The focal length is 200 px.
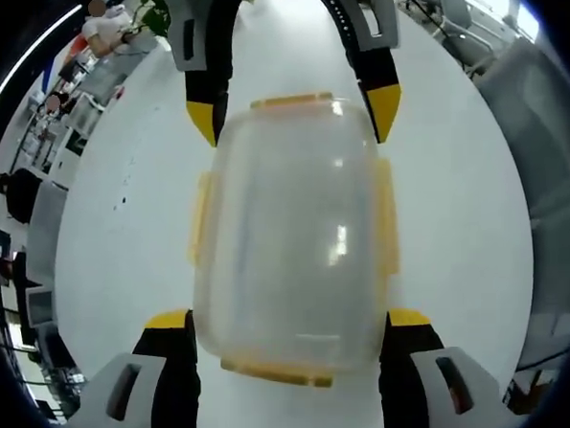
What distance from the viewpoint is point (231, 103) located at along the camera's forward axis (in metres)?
0.26

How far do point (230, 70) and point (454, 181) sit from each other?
226mm

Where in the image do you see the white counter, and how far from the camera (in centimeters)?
(128,236), 24.0 centimeters

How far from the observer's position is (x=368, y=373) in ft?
0.41

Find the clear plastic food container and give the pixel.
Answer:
[291,236]

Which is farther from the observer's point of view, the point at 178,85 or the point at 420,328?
the point at 178,85

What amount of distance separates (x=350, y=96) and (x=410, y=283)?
216mm

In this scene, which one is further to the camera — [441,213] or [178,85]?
[178,85]

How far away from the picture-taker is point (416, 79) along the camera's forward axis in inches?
7.76

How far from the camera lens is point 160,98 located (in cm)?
34.7

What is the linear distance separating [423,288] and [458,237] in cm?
6.0

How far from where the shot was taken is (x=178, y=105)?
302 millimetres

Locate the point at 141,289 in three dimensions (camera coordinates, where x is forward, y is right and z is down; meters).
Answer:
(0.207, -0.191, 0.099)

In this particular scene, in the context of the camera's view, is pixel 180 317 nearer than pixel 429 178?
Yes

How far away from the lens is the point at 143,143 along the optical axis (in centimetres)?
30.1

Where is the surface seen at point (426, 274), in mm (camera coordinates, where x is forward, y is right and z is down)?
(138, 122, 51)

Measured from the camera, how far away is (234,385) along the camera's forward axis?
14.6 centimetres

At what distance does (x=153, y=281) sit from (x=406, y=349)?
259 millimetres

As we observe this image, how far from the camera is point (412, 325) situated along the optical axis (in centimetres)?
7.4
